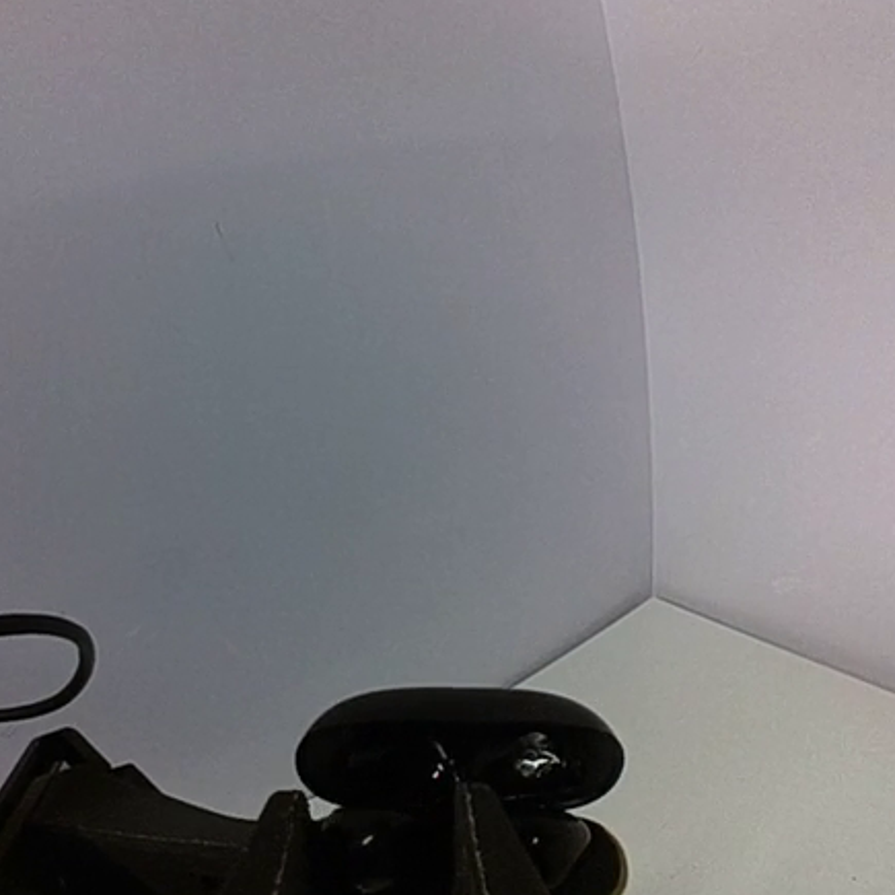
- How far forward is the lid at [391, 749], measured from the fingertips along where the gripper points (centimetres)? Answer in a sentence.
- Only counting the approach direction, the lid at [391, 749] is forward of the fingertip plane by 1.5 centimetres.
